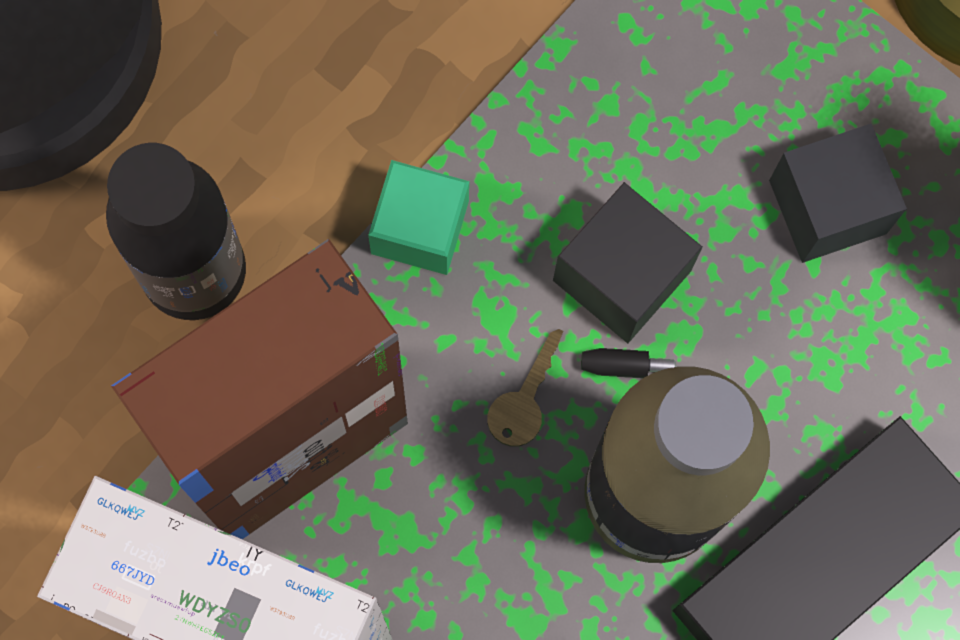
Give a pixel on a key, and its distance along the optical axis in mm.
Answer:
[522, 402], 783 mm

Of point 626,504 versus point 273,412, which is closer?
point 273,412

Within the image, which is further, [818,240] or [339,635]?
[818,240]

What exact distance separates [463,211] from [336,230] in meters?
0.054

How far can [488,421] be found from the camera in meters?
0.781

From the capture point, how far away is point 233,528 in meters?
0.739

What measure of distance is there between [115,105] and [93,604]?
258 millimetres

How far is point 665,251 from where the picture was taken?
76.0 centimetres

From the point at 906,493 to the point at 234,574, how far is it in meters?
0.284

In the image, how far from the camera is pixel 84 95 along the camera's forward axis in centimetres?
77.8

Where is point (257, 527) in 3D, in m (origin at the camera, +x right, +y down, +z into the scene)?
(-0.086, 0.080, 0.770)

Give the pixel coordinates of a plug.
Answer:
[622,362]

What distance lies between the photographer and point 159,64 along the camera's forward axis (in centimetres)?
81.8

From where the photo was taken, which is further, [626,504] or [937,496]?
[937,496]

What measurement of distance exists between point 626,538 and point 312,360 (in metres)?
0.167

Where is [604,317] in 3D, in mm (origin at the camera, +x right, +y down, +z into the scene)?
(49, -1, 784)

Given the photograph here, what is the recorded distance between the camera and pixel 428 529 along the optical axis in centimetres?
77.4

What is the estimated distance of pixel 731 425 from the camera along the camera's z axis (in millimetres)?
627

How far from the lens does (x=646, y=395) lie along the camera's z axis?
663 mm
